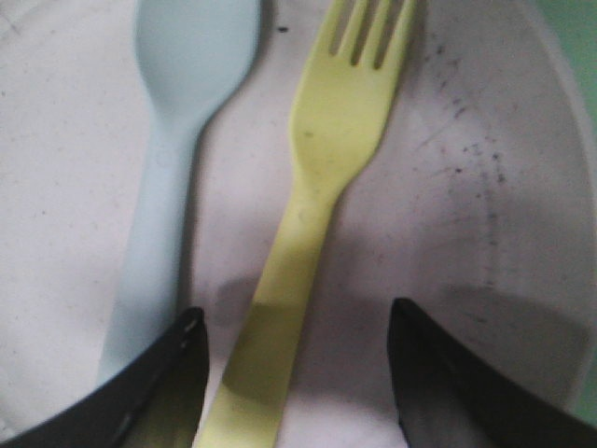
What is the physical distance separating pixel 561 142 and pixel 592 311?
0.130ft

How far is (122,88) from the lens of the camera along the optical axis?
124 mm

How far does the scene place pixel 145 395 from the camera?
2.96 inches

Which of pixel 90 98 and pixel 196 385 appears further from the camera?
pixel 90 98

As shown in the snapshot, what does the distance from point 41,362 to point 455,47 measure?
14.1cm

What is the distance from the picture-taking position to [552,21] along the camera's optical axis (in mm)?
124

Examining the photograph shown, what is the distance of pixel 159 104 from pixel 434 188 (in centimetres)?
7.6

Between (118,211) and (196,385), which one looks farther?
(118,211)

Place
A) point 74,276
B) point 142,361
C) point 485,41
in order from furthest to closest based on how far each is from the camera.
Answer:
point 74,276 > point 485,41 > point 142,361

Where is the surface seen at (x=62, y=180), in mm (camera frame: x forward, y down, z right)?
(128, -9, -64)

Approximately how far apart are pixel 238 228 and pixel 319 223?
0.077 feet

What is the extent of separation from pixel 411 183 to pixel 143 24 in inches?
3.20

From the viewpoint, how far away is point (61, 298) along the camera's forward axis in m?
0.131

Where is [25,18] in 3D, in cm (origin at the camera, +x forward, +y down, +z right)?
(12.0, -5.1, -7.0)

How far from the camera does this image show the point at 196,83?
11.6 cm

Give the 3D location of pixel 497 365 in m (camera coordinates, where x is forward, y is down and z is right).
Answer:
(0.121, 0.040, 0.053)

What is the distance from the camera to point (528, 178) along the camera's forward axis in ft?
0.376

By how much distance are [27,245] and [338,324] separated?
90 millimetres

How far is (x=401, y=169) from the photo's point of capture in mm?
127

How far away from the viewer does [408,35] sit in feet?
0.375

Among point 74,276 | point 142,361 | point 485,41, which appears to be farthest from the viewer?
point 74,276

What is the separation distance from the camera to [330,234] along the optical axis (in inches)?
5.03
